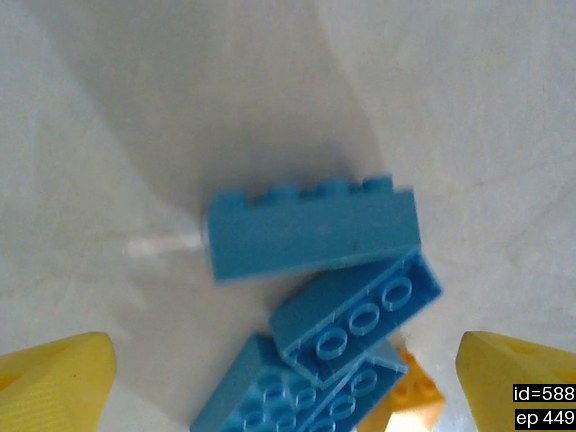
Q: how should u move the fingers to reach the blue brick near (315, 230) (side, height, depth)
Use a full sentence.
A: Along the gripper's own axes, the blue brick near (315, 230) is offset from the fingertips by 0.8 centimeters right, 2.6 centimeters up and 2.0 centimeters forward.
